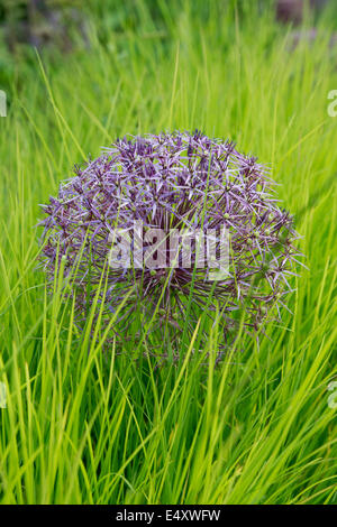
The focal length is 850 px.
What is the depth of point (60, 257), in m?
0.610
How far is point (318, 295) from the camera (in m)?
0.724
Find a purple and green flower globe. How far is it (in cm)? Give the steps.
Position in the image: (160, 266)
Endpoints: (45, 219), (294, 259)
Size in the image = √((294 − 45)² + (259 − 219)²) = 252 px
Physical size ≈ 17.5 cm
Depth = focal length × physical size / size in the image = 850 × 17.5 / 252 = 59.0 cm
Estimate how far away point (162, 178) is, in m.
0.572
